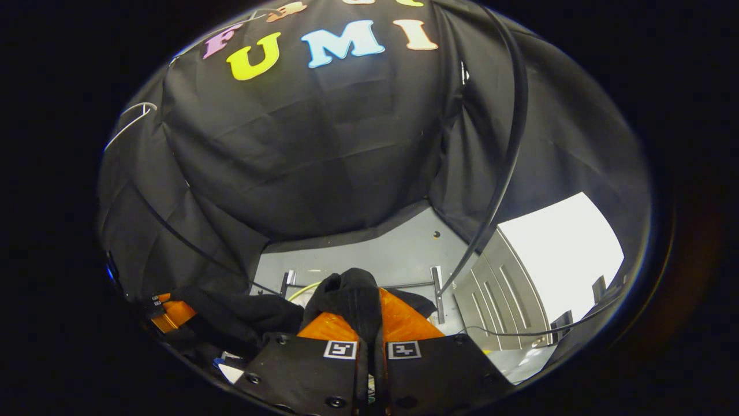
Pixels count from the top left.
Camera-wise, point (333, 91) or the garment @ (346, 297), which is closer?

garment @ (346, 297)

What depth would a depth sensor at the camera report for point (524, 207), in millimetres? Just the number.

636

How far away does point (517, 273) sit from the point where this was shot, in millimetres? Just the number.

266

